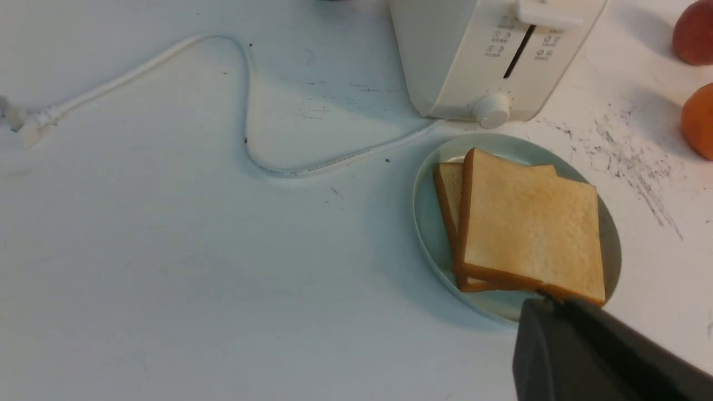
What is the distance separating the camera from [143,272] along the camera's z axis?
0.337 metres

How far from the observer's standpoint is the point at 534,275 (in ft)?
1.178

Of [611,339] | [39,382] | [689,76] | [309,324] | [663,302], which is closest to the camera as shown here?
[611,339]

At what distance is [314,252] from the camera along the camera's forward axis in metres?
0.379

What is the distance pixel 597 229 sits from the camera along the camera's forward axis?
1.299 feet

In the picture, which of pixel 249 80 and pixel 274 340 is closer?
pixel 274 340

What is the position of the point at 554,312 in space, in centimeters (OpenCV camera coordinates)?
(4.2, 2.4, 10.6)

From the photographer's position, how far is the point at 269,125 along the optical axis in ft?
1.430

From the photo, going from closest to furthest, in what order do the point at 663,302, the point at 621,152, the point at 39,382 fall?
the point at 39,382 < the point at 663,302 < the point at 621,152

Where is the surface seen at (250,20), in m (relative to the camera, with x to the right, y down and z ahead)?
(-0.105, -0.179, 0.507)

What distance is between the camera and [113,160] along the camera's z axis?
14.93 inches

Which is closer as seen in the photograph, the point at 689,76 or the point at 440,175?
the point at 440,175

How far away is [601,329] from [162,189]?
0.339m

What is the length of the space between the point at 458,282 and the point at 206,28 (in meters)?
0.331

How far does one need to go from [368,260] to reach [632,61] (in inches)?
18.29

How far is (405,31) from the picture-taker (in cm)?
48.5

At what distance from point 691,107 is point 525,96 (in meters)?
0.212

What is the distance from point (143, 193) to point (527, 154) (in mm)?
326

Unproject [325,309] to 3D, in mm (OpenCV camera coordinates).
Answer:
(-22, 77, 356)

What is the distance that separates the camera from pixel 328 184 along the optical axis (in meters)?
0.417

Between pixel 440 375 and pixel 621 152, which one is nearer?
pixel 440 375

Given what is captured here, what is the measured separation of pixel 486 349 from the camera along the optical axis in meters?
0.374

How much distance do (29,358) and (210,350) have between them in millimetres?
100
